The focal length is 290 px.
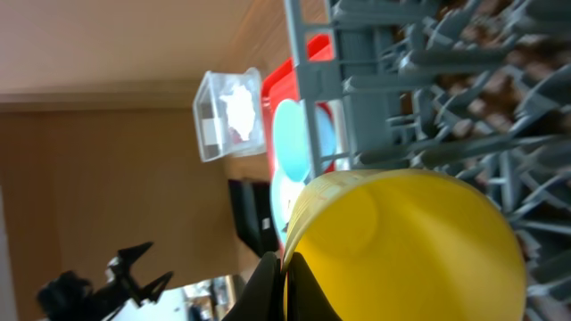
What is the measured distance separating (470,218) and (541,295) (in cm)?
14.2

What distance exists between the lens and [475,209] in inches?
3.97

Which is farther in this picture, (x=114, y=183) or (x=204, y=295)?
(x=204, y=295)

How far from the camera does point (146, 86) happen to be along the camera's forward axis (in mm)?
1041

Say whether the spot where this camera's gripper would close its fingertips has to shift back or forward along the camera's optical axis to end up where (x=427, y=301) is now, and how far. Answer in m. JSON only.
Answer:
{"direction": "forward", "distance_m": 0.027}

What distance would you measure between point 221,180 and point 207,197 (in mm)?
85

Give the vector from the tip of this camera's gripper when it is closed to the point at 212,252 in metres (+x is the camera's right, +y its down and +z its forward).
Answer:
(-0.273, 0.329, 1.033)

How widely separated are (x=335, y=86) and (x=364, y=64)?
0.127ft

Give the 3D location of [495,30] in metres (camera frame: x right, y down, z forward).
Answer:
(0.143, -0.087, 0.192)

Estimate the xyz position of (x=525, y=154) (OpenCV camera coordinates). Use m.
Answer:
(0.150, -0.003, 0.177)

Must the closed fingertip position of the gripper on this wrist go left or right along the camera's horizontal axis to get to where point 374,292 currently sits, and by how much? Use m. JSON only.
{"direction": "right", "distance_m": 0.043}

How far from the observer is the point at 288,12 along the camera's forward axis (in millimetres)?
247

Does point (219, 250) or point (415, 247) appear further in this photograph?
point (219, 250)

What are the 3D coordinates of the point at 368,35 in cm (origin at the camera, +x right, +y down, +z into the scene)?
(7.9, -11.6, 26.8)

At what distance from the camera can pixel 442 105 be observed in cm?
20.5

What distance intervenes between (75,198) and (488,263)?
1.159 m

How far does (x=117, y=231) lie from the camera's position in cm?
101.1

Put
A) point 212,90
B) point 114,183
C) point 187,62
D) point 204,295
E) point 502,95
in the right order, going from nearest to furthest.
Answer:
point 502,95
point 212,90
point 187,62
point 114,183
point 204,295

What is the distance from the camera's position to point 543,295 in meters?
0.183

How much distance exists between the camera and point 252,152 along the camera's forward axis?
0.751 metres

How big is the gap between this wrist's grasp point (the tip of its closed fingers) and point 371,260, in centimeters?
7.1

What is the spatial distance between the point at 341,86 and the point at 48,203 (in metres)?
1.079

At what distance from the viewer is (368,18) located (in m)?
0.212

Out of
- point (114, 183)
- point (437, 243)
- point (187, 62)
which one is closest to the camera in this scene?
point (437, 243)

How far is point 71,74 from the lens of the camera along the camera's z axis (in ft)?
2.739

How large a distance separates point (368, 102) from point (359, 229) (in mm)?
151

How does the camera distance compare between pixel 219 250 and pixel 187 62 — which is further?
pixel 219 250
